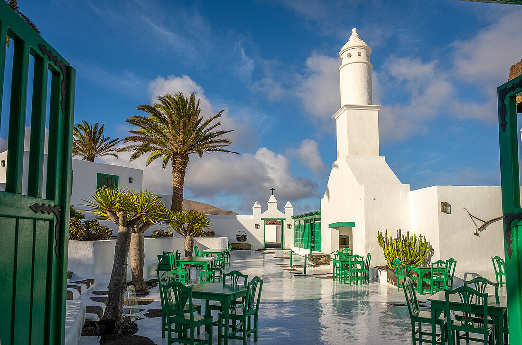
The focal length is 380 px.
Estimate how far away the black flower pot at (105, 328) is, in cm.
610.9
